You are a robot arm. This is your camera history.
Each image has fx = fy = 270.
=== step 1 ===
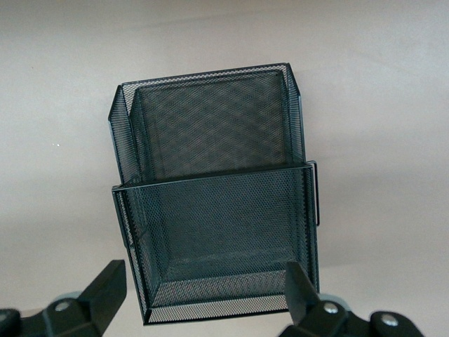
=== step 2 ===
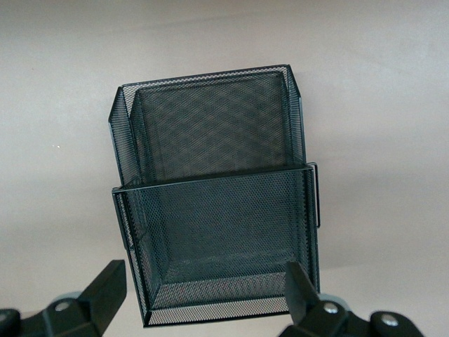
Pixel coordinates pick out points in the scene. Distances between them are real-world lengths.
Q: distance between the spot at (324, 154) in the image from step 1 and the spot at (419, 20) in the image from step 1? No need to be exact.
0.25 m.
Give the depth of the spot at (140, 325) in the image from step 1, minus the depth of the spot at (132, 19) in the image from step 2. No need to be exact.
0.11 m.
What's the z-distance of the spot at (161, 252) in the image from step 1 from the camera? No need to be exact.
0.47 m.
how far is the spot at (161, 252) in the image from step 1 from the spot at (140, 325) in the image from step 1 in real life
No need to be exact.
0.20 m.
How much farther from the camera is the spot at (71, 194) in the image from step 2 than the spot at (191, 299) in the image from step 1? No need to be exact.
0.07 m.
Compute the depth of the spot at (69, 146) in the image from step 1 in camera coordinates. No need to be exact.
0.48 m.
